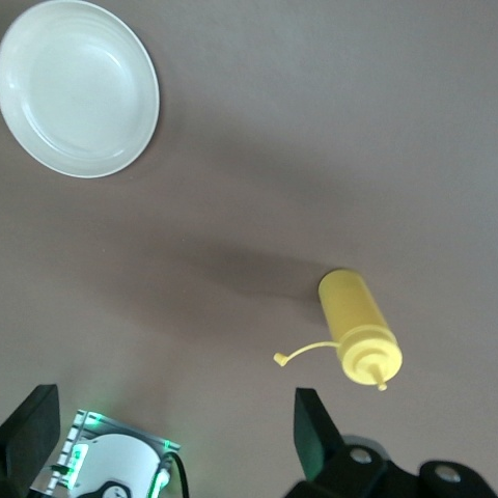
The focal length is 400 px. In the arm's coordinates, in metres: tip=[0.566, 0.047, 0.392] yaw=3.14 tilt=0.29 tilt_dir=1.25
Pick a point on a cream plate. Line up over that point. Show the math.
Cream plate: pixel (76, 82)
Spot straight below the gripper: (222, 182)
Offset right in the image ≈ -0.181 m
Offset up in the image ≈ 0.124 m
Image right, in the arm's axes = (cos(yaw), sin(yaw)) = (cos(3.14), sin(3.14)) = (-1.000, 0.002)
Image up, in the arm's axes = (-sin(yaw), cos(yaw)) = (-0.002, -1.000)
Move = offset right × image right + offset up × image up = -0.181 × (-1.000, 0.002) + 0.124 × (-0.002, -1.000) = (0.181, -0.124) m
Target = tip + move = (0.566, 0.047) + (0.181, -0.124) = (0.747, -0.077) m
Length of the move = √(0.181² + (-0.124)²) = 0.219 m
Lined up before moving (within 0.02 m)? 0.219 ≥ 0.02, so no
